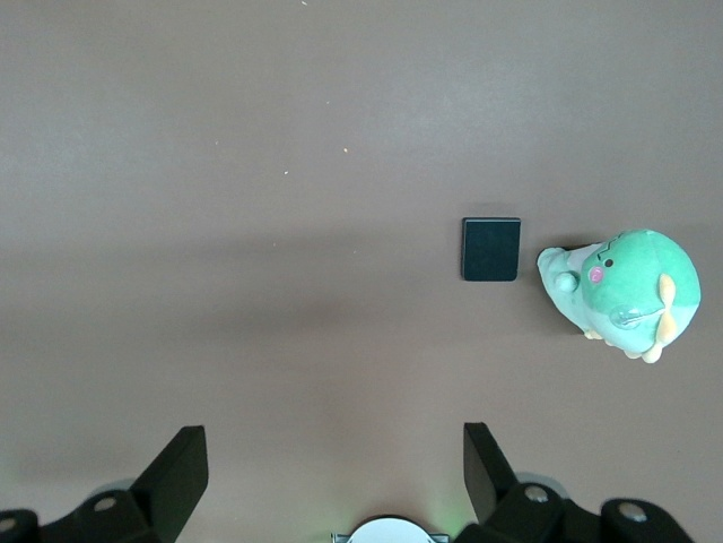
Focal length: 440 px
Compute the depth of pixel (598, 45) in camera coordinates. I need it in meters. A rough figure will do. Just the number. 0.52
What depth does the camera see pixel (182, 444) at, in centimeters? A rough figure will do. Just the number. 13
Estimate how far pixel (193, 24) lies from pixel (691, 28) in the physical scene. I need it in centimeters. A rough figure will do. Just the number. 59
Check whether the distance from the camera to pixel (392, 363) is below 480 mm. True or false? false
